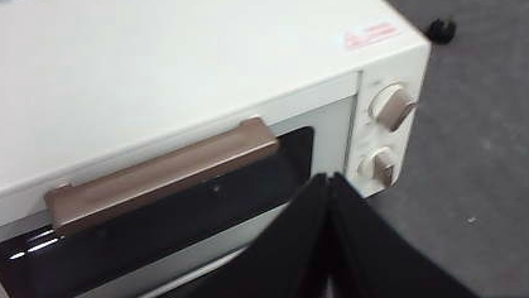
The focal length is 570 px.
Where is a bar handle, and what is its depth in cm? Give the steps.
Location: (160, 174)
Edge pixels: (50, 216), (269, 131)
Apparent size = √((269 − 50)² + (216 − 131)²) = 235 px
True size ≈ 13.1 cm
Depth = focal length × true size ÷ apparent size = 570 × 13.1 ÷ 235 = 31.8 cm
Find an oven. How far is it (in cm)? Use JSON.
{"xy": [162, 61], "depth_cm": 39.3}
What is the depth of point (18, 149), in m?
0.329
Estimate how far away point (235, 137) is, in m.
0.359
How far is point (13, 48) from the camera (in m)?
0.396
